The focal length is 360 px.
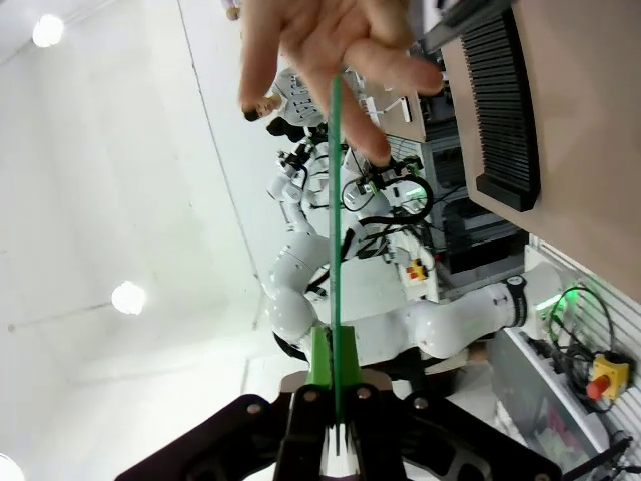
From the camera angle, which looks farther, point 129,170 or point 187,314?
point 187,314

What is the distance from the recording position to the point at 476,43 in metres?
0.565

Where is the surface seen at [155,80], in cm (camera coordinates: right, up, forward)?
(-231.9, 235.2, 428.3)

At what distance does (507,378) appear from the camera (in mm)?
1045

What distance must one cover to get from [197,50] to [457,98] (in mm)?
4617

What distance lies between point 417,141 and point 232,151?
372.1 cm

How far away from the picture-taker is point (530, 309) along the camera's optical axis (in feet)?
2.458

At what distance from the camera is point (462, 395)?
105.79 inches

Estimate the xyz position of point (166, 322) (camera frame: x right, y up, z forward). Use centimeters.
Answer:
(-267.3, -125.1, 574.3)

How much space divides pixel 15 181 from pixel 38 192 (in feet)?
1.708

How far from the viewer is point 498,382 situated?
1131 millimetres

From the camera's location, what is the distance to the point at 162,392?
4005mm

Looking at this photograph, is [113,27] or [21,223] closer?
[113,27]

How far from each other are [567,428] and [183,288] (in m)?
5.843

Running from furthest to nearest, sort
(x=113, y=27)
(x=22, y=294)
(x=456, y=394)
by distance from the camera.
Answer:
(x=22, y=294) → (x=113, y=27) → (x=456, y=394)

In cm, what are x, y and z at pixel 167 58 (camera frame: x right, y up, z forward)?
(-213.0, 263.3, 418.2)

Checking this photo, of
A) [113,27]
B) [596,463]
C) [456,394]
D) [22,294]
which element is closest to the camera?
[596,463]

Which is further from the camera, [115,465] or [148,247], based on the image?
[148,247]

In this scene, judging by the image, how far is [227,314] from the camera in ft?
18.424

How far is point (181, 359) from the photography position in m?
4.648

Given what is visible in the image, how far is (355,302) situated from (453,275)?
2686mm

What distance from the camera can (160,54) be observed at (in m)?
4.136

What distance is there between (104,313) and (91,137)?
3250mm
